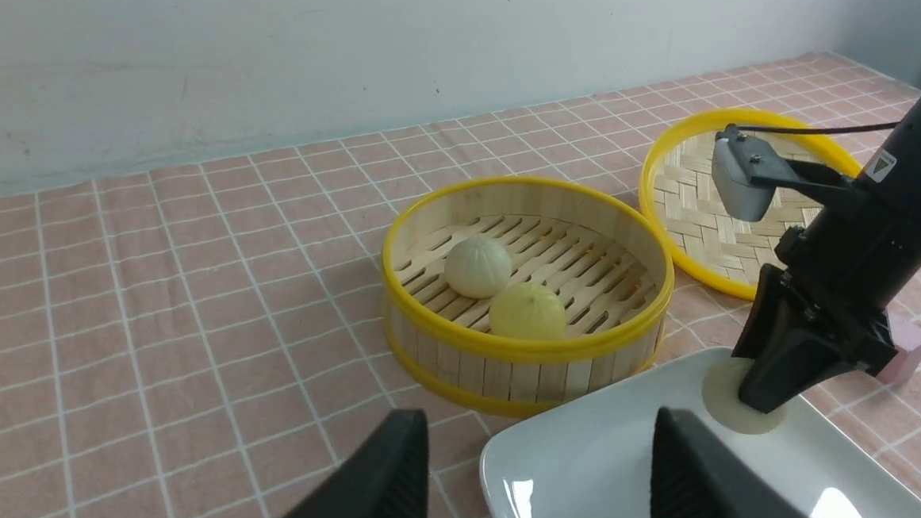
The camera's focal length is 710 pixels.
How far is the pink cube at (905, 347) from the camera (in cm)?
54.4
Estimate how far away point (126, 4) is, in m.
0.642
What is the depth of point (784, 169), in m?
0.385
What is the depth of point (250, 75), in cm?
73.0
